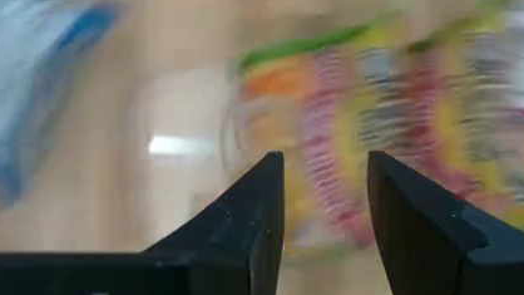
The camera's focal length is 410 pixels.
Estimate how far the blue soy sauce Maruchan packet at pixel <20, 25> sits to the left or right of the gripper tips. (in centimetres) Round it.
Left 17 centimetres.
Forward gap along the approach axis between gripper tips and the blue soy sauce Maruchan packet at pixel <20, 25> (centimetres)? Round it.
Approximately 15 centimetres.
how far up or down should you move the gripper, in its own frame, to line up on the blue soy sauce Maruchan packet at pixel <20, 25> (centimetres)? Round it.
Up 1 centimetre.
